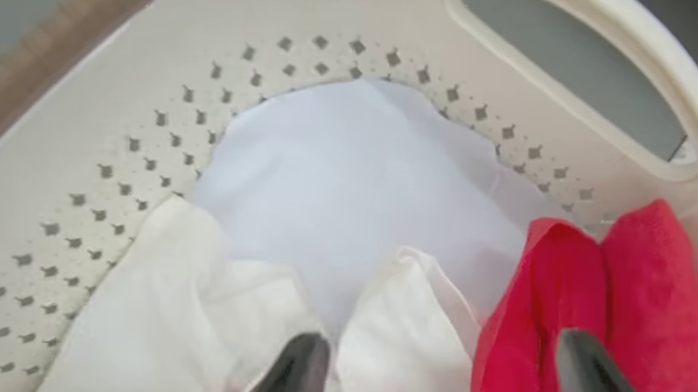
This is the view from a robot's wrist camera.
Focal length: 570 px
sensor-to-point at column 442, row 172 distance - 25.0 cm
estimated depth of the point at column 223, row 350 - 22.0 cm
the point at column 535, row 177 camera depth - 22.4 cm
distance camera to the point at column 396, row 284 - 18.6 cm
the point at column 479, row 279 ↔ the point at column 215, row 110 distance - 12.6 cm
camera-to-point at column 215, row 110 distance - 23.1 cm
